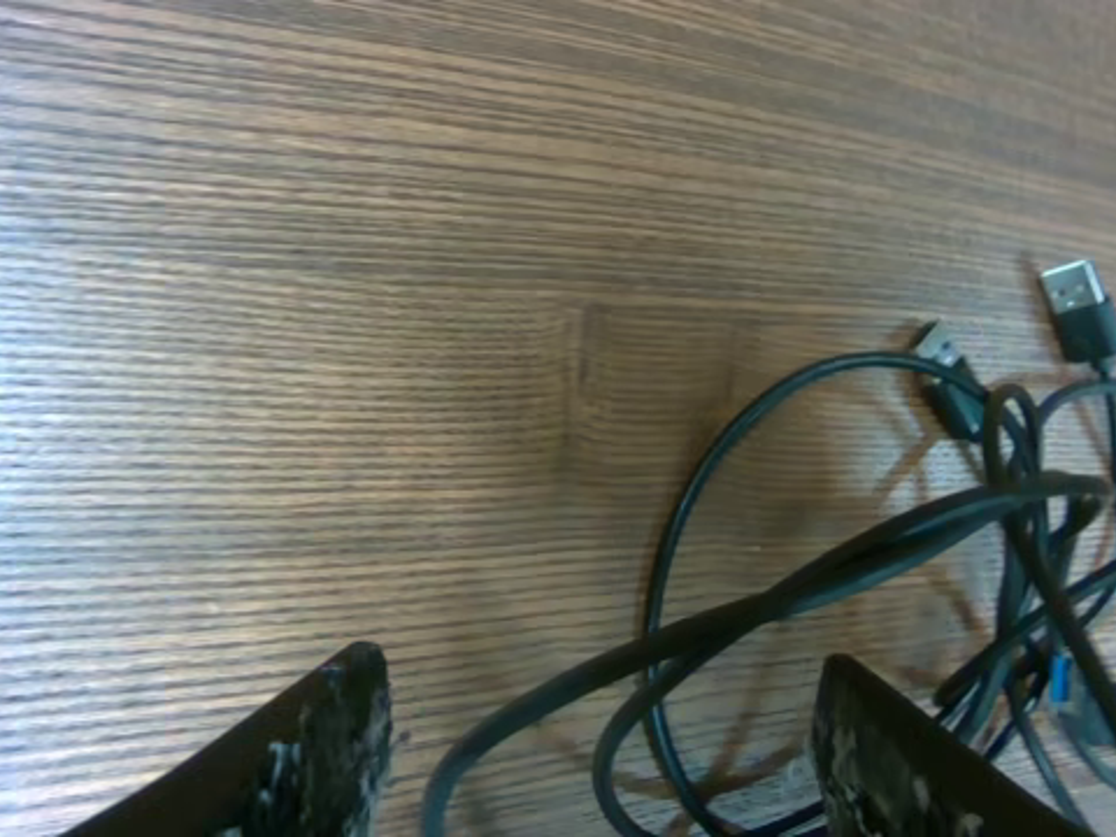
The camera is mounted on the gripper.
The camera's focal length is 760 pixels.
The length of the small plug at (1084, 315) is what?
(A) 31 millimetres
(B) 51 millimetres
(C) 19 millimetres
A
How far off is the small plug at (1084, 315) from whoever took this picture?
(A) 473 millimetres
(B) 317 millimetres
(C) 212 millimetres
C
